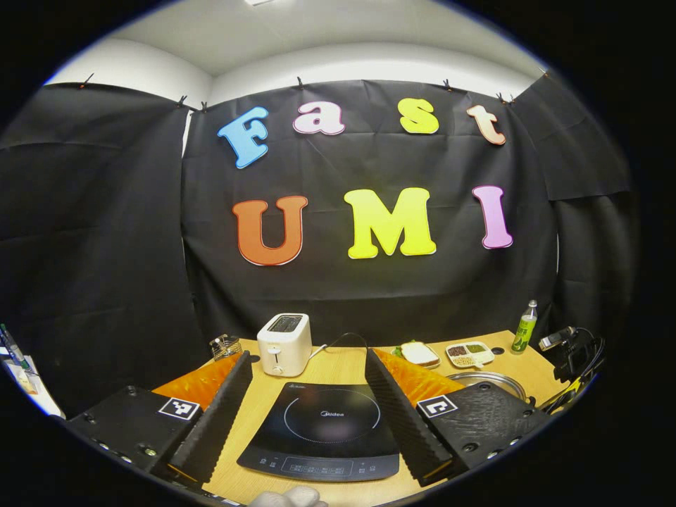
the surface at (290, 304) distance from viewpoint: 82cm
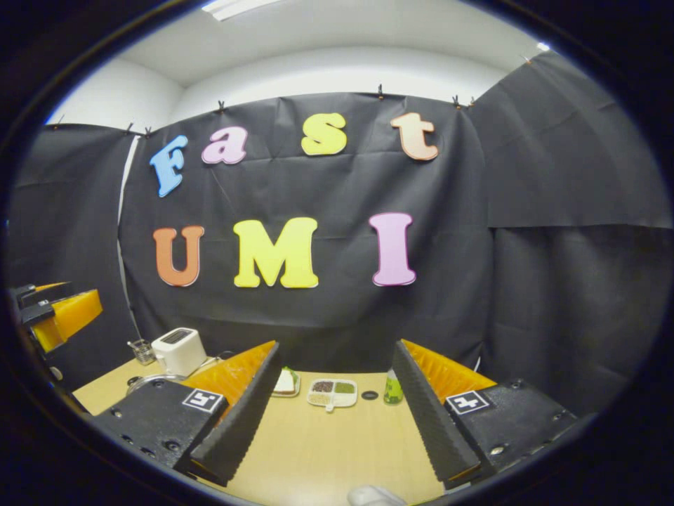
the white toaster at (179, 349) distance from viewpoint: 61cm
